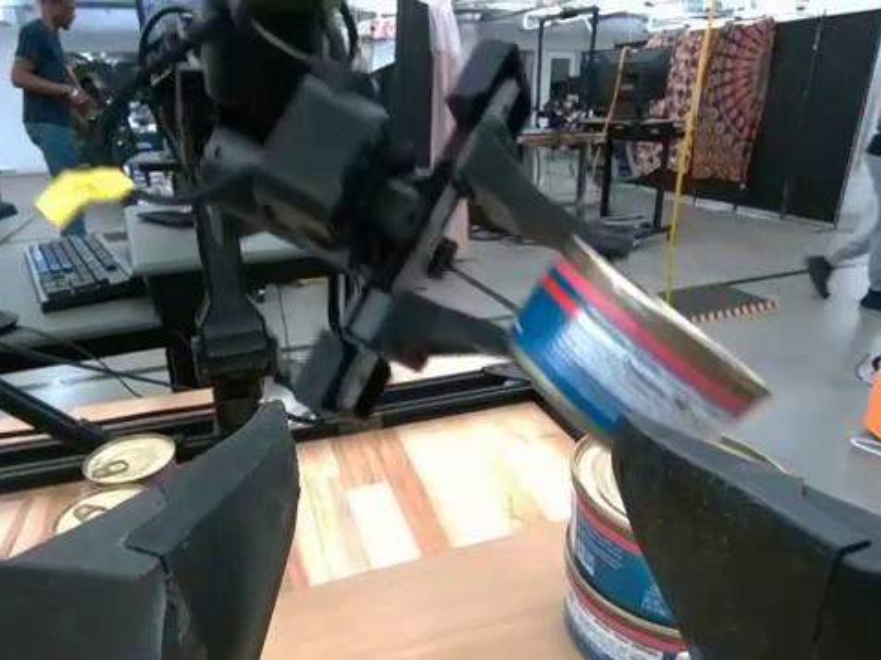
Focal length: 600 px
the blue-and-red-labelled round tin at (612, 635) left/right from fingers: right: 70 mm
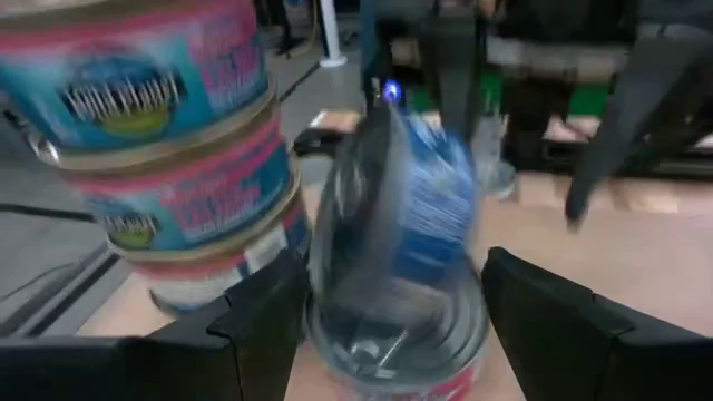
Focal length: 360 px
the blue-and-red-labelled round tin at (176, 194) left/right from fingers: left: 68 mm
